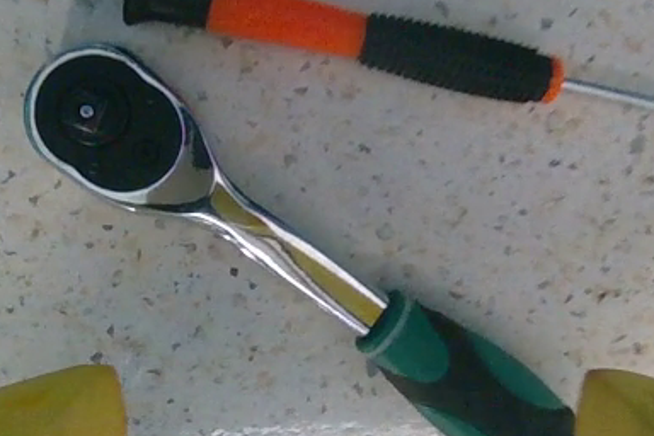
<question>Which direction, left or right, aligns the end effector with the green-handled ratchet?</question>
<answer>The green-handled ratchet? left.</answer>
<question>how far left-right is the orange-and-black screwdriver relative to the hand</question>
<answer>Approximately 2.1cm to the right.</answer>
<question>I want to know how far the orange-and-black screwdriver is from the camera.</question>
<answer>Close to 14.3cm.</answer>
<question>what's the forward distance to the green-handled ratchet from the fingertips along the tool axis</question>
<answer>4.9cm ahead.</answer>
